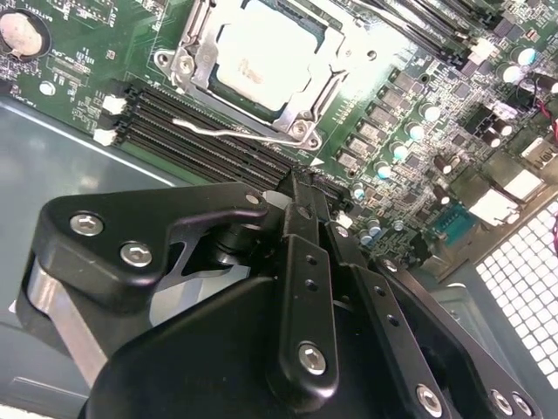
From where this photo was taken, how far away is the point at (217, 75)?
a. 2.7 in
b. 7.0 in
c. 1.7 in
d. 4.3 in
b

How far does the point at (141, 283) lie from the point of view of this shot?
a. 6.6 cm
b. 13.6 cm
a

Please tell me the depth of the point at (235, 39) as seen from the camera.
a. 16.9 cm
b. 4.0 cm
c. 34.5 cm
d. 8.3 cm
a

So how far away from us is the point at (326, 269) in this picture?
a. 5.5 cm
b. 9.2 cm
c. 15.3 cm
b

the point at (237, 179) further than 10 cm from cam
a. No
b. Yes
b

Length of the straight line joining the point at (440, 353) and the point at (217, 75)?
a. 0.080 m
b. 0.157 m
b

